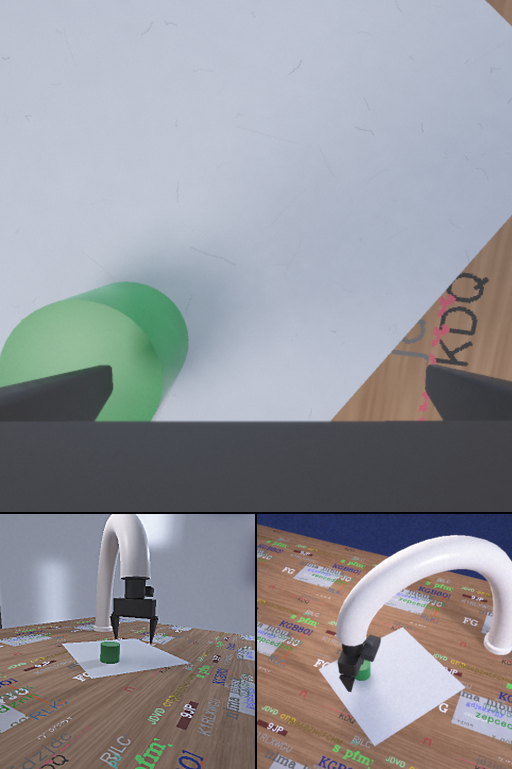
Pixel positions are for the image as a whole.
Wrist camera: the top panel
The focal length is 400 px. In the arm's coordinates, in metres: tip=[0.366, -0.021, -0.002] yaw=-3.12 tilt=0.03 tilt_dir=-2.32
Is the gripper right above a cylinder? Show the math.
Cylinder: at (104, 336)
Going straight down, the gripper lands at: (267, 328)
Gap right in the image ≈ -0.055 m
Gap up in the image ≈ 0.009 m, after correcting for the viewing angle (in raw pixels, the point is below the landing spot)
Image right, in the arm's axes = (cos(yaw), sin(yaw)) = (cos(-3.12), sin(-3.12)) = (-1.000, -0.022)
Image up, in the arm's axes = (-sin(yaw), cos(yaw)) = (0.022, -1.000)
Move = gap right · image right + gap up · image up = -0.055 · (-1.000, -0.022) + 0.009 · (0.022, -1.000) = (0.055, -0.008) m
Goal = tip + move = (0.366, -0.021) + (0.055, -0.008) = (0.421, -0.029) m
Distance to move = √(0.055² + (-0.008)²) = 0.056 m
Lined up (within 0.02 m)? 0.056 ≥ 0.02, so no
